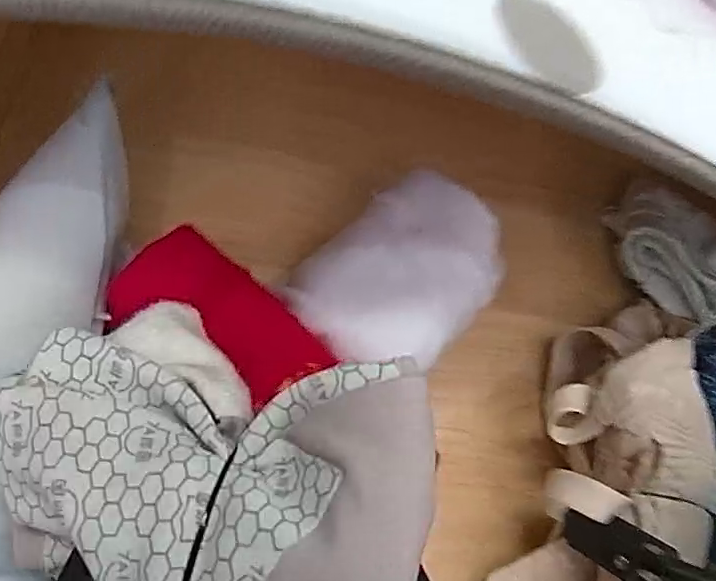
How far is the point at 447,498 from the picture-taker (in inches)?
9.98

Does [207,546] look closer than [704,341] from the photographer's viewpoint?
Yes

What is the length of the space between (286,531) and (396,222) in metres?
0.15

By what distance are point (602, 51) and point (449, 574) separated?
0.21 metres

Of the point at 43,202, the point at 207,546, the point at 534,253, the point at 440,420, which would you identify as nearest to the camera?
the point at 207,546

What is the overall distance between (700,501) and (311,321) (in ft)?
0.57

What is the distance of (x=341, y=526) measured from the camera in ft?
0.32

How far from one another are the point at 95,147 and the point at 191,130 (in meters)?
0.08

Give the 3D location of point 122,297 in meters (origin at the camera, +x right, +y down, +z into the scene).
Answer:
(-0.074, 0.001, 0.186)

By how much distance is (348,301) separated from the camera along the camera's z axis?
21.7 cm

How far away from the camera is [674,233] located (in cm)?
28.9

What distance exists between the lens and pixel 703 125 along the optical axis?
15.9 cm

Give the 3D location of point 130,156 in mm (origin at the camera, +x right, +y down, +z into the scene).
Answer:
(-94, -60, 246)

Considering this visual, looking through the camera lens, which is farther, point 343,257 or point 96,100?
point 343,257

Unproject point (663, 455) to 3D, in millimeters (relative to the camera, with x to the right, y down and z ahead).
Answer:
(117, 56, 206)

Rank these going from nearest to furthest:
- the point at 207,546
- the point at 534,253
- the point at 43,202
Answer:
the point at 207,546 < the point at 43,202 < the point at 534,253

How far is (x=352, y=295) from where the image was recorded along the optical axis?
21.8 centimetres

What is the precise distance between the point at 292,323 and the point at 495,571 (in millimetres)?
150

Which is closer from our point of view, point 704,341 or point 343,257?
point 343,257

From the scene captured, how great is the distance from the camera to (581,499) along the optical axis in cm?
20.5

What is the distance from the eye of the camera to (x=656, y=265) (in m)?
0.29

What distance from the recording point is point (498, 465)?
0.875ft

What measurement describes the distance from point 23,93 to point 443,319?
0.666 ft
